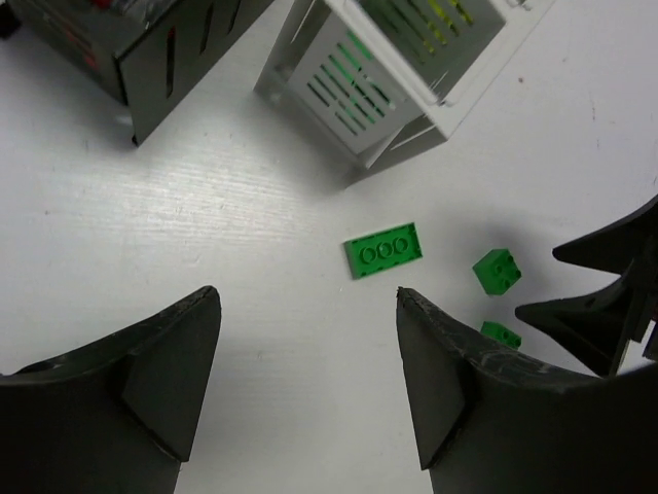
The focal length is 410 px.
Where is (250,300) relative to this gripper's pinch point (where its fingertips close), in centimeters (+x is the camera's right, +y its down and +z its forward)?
(-4.8, 2.0, 15.5)

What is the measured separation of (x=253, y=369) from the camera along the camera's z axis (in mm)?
303

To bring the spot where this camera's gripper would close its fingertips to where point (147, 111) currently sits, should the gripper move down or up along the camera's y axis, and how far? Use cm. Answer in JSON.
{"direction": "up", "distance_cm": 10.0}

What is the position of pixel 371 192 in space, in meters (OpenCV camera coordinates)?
(0.043, -0.049, 0.346)

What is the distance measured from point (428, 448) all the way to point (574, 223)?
42.1 cm

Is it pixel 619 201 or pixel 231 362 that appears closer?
pixel 231 362

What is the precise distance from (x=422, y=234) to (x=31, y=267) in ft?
0.973

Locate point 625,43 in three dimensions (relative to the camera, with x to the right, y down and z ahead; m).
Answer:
(0.365, -0.248, 0.480)

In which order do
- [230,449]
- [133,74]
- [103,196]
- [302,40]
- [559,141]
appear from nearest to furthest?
[133,74] → [302,40] → [103,196] → [230,449] → [559,141]

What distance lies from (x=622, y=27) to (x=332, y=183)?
0.436 m

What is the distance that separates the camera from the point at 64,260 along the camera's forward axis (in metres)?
0.261

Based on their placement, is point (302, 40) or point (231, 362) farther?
point (231, 362)

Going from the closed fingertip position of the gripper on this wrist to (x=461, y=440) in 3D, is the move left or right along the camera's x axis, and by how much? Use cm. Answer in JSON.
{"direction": "right", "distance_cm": 3.3}

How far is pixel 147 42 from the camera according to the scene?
0.562 ft

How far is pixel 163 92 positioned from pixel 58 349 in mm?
177

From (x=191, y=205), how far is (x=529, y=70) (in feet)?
1.226

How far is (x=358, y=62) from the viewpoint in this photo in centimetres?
22.8

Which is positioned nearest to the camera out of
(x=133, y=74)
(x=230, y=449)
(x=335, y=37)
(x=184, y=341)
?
(x=184, y=341)

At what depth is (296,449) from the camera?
0.312 m

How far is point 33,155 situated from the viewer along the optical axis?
0.846 ft

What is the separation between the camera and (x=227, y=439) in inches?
11.55

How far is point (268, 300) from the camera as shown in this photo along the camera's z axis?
1.014 ft

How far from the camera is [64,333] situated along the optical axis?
26.0 centimetres

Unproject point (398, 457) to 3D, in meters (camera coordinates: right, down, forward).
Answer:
(0.066, 0.177, 0.344)

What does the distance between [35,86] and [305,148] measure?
0.614 ft

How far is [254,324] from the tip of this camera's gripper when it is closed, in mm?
166

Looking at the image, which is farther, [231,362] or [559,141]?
[559,141]
